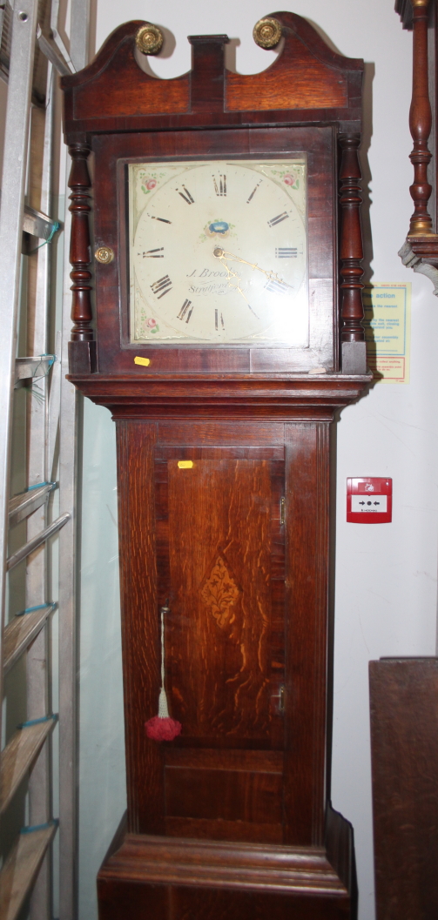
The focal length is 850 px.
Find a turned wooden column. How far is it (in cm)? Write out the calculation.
Position in the image: (81, 262)
Opposite edges: (79, 143), (84, 371)
Size in pixels = sqrt((84 - 79)^2 + (371 - 143)^2) = 228 px
Real size ≈ 41.0 cm
Distance from the camera = focal length * real size / size in pixels = 850 * 41.0 / 228 = 152.9 cm
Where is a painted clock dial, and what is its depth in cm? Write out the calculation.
Position in the image: (218, 252)
Opposite edges: (201, 162), (239, 344)
Size in pixels = sqrt((239 - 201)^2 + (344 - 162)^2) = 186 px
Real size ≈ 33.1 cm
Distance from the camera = focal length * real size / size in pixels = 850 * 33.1 / 186 = 151.3 cm
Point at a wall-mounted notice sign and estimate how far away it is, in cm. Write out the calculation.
Position in the image: (388, 332)
Opposite edges: (386, 285), (390, 383)
Size in pixels = sqrt((390 - 386)^2 + (383 - 285)^2) = 98 px
Real size ≈ 20.3 cm
Distance from the camera = focal length * real size / size in pixels = 850 * 20.3 / 98 = 176.1 cm
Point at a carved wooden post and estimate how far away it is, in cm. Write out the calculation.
Position in the image: (351, 258)
Opposite edges: (349, 134), (353, 372)
Size in pixels = sqrt((353 - 349)^2 + (372 - 134)^2) = 238 px
Real size ≈ 41.3 cm
Distance from the camera = focal length * real size / size in pixels = 850 * 41.3 / 238 = 147.5 cm
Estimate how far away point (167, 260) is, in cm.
152.2
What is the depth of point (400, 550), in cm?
180.3
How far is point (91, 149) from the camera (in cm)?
152.0
